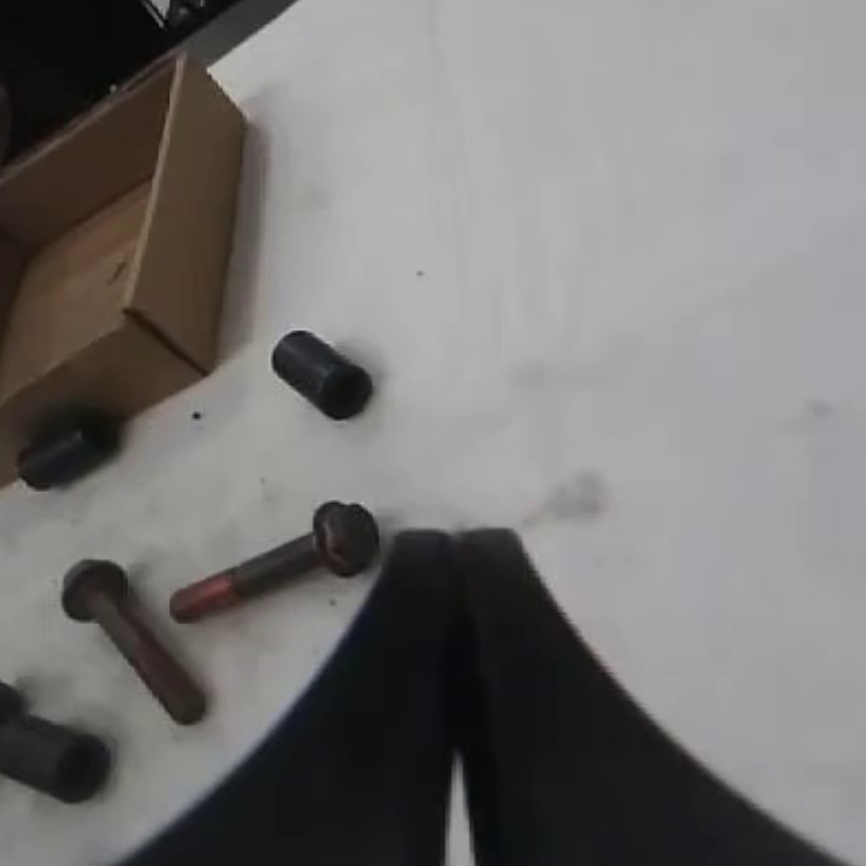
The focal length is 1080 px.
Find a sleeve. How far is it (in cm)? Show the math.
Position in the image: (325, 373)
Endpoints: (304, 397), (338, 351)
Size in pixels = sqrt((338 - 304)^2 + (397 - 351)^2) = 57 px
Actual size ≈ 1.7 cm
Distance from the camera = focal length * actual size / size in pixels = 1080 * 1.7 / 57 = 32.2 cm
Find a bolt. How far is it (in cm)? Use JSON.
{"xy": [274, 563], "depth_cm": 29.7}
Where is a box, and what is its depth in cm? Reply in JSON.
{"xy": [188, 228], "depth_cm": 39.4}
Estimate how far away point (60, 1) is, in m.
1.57
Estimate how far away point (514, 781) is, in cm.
7.2
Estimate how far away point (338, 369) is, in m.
0.32
